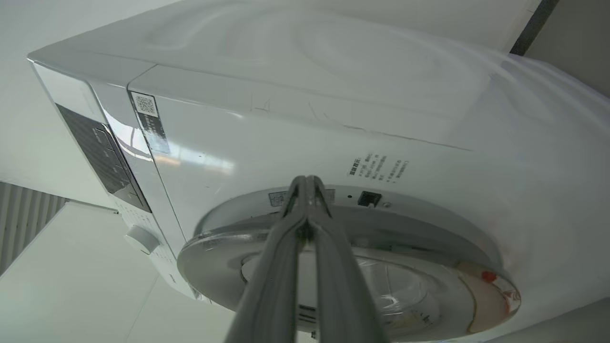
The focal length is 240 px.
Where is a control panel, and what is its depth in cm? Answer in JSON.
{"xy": [102, 153], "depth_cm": 26.1}
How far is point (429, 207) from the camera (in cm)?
23.9
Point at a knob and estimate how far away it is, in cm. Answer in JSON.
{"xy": [140, 238], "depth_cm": 38.1}
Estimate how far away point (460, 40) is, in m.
0.652
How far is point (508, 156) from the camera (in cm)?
19.9
